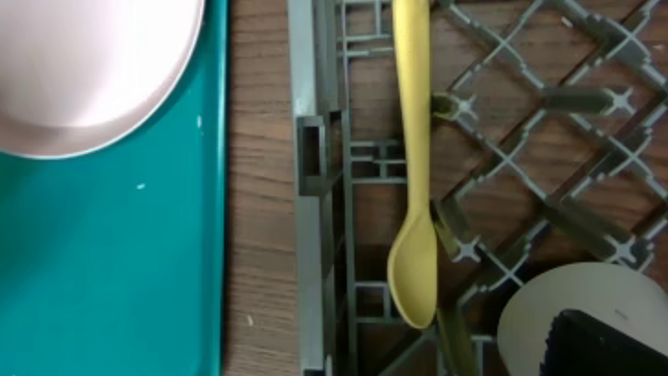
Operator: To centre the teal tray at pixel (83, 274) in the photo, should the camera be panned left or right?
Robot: left
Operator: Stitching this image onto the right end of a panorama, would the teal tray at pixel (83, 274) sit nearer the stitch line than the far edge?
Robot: yes
